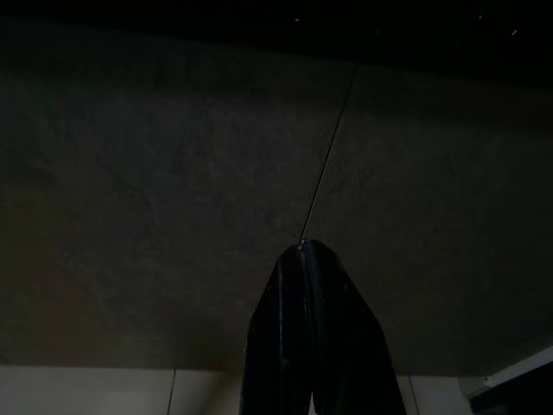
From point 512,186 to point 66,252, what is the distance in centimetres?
51.3

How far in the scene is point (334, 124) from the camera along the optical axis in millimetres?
295

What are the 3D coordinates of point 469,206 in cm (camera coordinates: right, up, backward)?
(21.2, -0.3, -37.9)

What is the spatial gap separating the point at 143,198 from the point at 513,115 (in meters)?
0.350

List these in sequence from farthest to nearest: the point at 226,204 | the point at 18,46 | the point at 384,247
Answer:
1. the point at 384,247
2. the point at 226,204
3. the point at 18,46

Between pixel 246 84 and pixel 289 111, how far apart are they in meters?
0.041

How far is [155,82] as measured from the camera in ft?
0.862

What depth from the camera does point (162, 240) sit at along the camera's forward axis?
41.4cm

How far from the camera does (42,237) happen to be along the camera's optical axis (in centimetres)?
40.7

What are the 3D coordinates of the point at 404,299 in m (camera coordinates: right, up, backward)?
(0.197, -0.147, -0.530)

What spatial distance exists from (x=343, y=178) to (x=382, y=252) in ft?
0.478

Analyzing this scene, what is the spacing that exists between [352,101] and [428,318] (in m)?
0.457

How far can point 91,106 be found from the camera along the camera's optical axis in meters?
0.278

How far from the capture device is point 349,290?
0.082 metres

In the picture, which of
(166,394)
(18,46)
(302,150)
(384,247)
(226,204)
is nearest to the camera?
(18,46)

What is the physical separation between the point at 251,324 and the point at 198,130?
0.243 m

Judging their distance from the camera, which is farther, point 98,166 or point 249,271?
point 249,271

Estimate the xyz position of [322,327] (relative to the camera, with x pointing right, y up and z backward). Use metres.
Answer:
(0.010, -0.025, -0.071)

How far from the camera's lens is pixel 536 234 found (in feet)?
1.380

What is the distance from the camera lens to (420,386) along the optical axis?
34.00 inches

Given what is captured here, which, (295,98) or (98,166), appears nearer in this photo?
(295,98)

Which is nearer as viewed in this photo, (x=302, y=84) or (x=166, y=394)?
(x=302, y=84)

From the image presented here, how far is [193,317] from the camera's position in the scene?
57.2 centimetres
